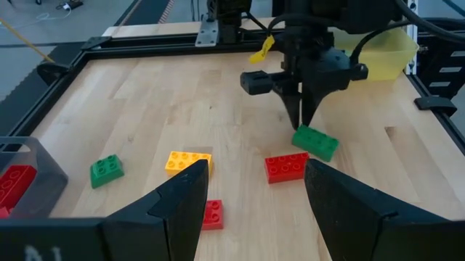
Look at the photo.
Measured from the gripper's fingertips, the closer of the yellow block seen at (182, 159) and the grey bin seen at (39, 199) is the yellow block.
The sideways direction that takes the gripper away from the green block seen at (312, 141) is left.
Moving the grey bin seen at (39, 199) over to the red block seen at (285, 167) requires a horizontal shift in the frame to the right.
